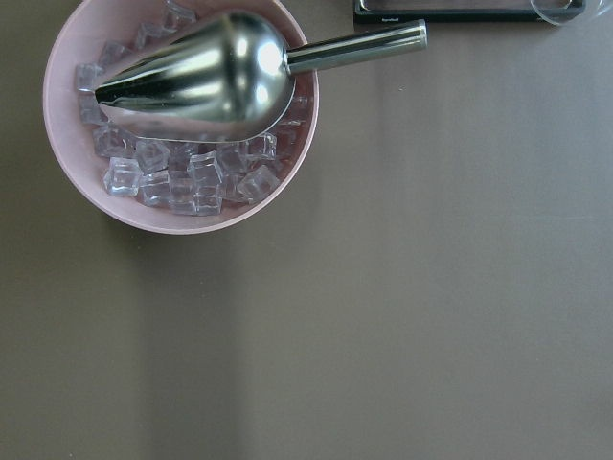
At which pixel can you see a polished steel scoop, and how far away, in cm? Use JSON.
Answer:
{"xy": [191, 78], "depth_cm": 30.9}

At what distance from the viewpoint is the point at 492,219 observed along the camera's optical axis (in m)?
0.417

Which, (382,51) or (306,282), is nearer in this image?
(382,51)

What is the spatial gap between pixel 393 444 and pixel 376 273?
159mm

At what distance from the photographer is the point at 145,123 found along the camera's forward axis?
335 millimetres

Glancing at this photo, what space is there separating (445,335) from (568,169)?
0.643 feet

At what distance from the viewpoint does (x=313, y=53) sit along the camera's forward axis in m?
0.300

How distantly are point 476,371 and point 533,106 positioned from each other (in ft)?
0.837

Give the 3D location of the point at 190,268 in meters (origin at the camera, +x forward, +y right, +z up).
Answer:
(0.413, -0.110, -0.037)

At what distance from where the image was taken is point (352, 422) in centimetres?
41.2

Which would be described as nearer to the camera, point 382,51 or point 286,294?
point 382,51

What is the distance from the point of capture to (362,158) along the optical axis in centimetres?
41.6

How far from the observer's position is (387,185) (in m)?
0.416

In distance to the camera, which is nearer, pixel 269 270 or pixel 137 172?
pixel 137 172

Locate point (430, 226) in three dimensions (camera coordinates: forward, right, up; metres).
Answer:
(0.416, 0.115, 0.002)

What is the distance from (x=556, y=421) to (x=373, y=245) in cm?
23.8

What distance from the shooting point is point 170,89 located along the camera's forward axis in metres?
0.314

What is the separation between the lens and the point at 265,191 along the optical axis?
1.133 feet
